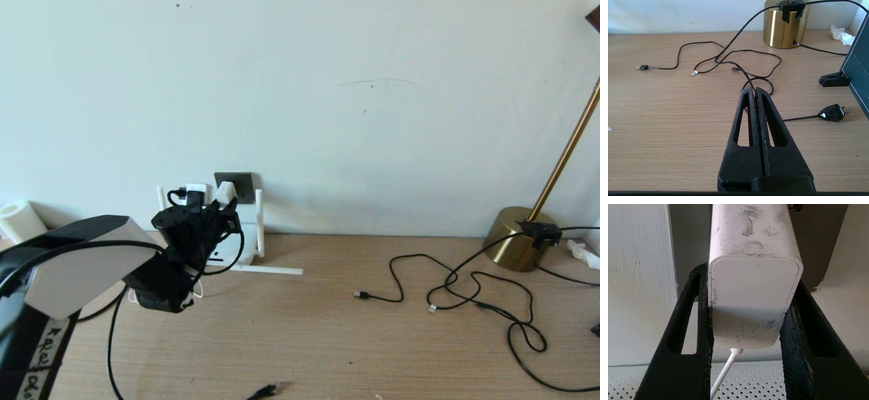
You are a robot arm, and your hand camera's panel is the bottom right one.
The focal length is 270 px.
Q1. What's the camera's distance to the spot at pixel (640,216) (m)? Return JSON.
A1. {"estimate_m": 0.13}

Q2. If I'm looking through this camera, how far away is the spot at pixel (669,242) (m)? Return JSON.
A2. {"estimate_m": 0.14}

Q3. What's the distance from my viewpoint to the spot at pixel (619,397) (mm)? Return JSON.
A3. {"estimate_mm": 186}

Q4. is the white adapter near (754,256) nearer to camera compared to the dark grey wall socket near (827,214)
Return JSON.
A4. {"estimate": true}

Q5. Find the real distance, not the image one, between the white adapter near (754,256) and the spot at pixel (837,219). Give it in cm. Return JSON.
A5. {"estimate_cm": 8}

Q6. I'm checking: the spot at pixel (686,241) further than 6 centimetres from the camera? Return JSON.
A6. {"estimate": true}

